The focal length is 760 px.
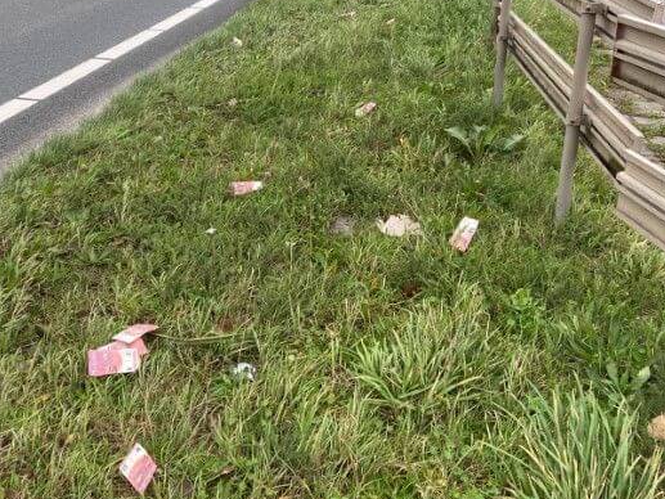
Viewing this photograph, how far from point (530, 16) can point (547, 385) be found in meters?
5.12

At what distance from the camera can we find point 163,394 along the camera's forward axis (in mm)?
2221

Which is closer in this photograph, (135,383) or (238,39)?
(135,383)

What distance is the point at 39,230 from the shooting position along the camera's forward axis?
9.71 feet

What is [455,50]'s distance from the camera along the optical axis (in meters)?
5.47

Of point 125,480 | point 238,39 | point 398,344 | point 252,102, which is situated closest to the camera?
point 125,480

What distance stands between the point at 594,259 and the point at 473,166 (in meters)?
0.93

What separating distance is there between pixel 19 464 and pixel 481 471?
1195 millimetres

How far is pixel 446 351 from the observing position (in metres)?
2.41

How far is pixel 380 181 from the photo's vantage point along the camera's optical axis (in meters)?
3.55

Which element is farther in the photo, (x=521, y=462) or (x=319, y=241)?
(x=319, y=241)

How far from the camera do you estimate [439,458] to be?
2081 millimetres

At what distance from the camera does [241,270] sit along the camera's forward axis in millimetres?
2807

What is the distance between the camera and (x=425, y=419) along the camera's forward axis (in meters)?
2.23

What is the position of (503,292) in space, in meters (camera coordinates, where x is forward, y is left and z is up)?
(2.78, -0.61, -0.15)

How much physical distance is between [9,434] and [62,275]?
31.7 inches

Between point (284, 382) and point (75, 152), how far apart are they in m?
2.01

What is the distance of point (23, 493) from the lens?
1.86 m

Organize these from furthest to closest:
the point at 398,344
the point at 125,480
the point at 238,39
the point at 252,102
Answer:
the point at 238,39 > the point at 252,102 > the point at 398,344 > the point at 125,480

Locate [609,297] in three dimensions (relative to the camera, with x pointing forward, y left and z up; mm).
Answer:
(2767, -972, -165)

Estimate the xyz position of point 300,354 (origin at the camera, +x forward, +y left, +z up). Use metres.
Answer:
(2.43, 0.10, -0.33)

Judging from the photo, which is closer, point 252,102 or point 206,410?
point 206,410

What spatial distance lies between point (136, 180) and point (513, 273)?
1687 millimetres
